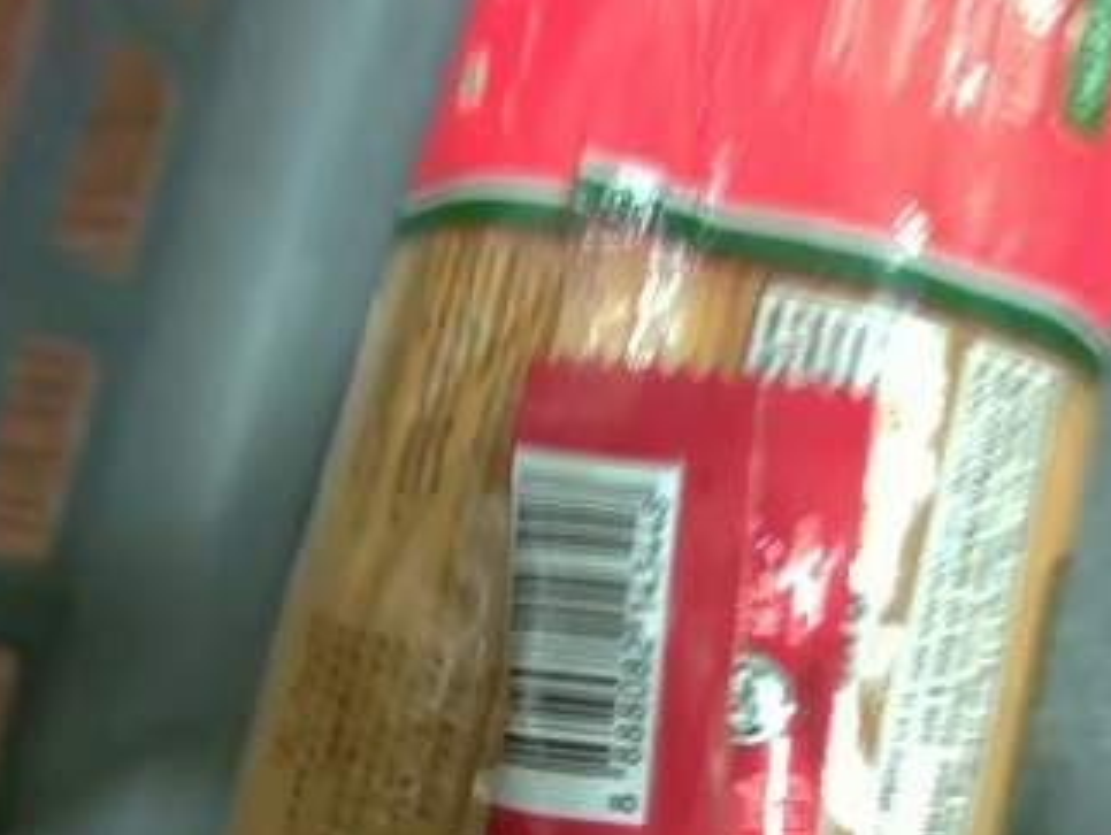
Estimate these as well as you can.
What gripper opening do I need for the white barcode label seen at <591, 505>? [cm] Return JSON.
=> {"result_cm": 1.4}
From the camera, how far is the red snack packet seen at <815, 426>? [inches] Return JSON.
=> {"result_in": 4.2}
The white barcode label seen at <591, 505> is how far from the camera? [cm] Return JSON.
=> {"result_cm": 10.6}
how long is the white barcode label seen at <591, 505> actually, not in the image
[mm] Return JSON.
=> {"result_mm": 33}
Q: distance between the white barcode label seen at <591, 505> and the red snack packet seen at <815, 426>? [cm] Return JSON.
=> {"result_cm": 2.2}
